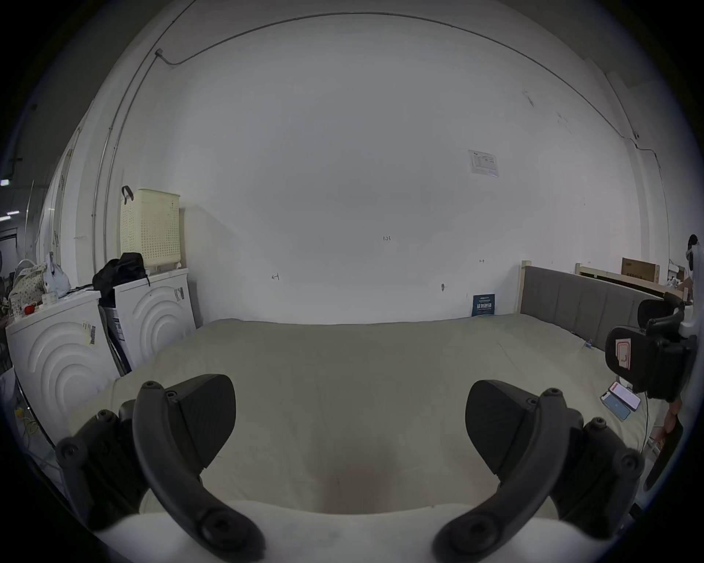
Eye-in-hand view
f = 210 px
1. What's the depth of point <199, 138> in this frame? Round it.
38 in
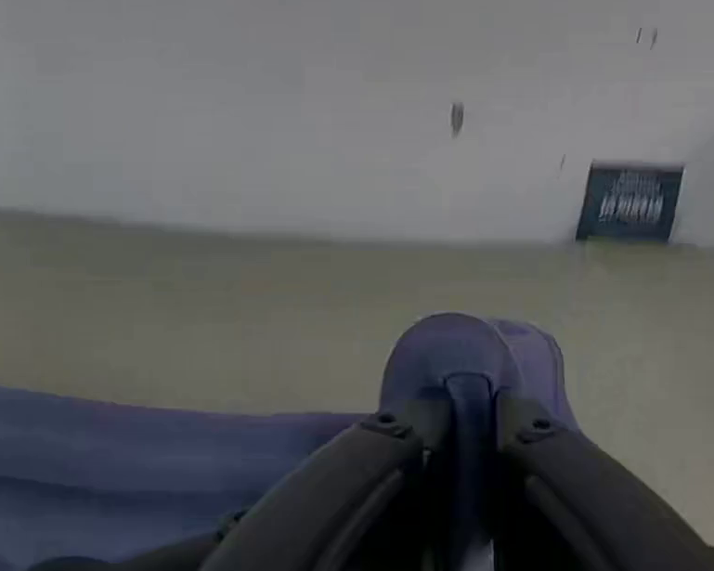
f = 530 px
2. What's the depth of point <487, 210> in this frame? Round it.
31 in
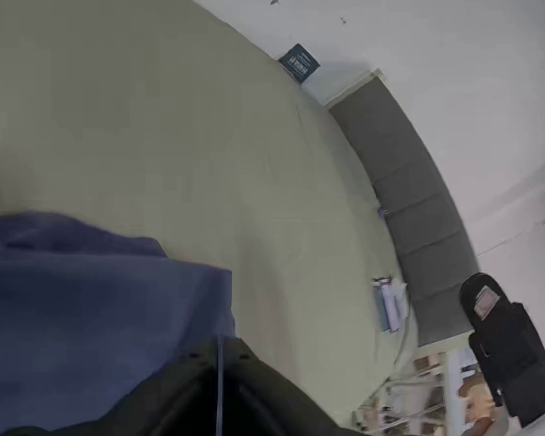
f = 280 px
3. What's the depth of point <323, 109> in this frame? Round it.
46 in
